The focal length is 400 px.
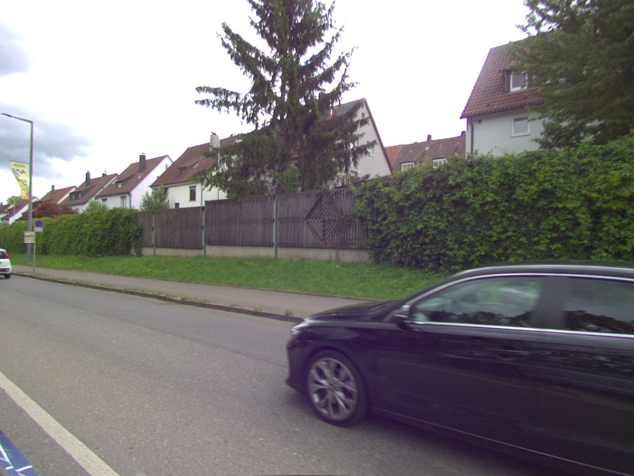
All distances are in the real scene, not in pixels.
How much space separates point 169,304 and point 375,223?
21.8 feet

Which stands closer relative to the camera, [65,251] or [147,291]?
[147,291]

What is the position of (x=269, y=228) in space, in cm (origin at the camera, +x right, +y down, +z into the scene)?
(-197, -39, 1612)

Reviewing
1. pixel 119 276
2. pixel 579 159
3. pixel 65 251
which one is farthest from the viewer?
pixel 65 251

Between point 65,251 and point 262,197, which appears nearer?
point 262,197

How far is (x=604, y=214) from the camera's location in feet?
28.9

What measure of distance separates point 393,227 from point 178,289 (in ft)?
26.0

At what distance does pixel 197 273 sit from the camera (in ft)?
53.0

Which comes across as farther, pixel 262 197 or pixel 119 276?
pixel 119 276

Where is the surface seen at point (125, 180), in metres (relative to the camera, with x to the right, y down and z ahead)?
(-25.08, -7.28, 51.12)

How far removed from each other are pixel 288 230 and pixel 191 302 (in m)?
5.53

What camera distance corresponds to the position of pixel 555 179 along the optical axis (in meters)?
8.95

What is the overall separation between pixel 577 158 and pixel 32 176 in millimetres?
35467

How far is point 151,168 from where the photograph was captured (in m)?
51.1

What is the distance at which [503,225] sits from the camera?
972cm

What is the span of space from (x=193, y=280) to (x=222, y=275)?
146 cm

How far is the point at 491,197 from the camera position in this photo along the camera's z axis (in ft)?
31.2

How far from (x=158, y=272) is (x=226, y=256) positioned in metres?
3.29

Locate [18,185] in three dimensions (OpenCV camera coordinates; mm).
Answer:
(-23455, -4007, 30390)

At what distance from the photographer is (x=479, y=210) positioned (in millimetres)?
10013

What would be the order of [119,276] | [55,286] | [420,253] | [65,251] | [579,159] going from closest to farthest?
[579,159] < [420,253] < [55,286] < [119,276] < [65,251]

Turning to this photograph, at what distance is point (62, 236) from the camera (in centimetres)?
2997

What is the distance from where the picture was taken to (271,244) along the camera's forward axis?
16.0 meters
